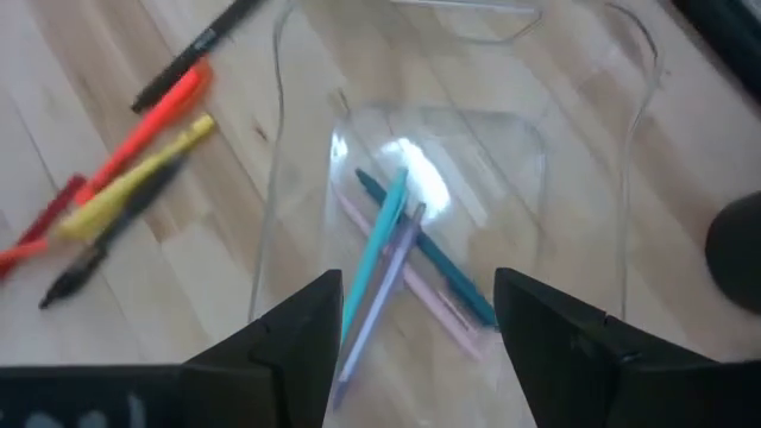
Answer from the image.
depth at the orange pen seen at [181, 99] (inches):
10.9
fingertip-to-teal pen seen at [392, 207] distance (inches):
5.3
the orange pen seen at [181, 99] in-plane end effector correction (inches):
6.1 left; 1.5 up
remaining end effector advance to the purple pen seen at [408, 232] (inches):
5.3
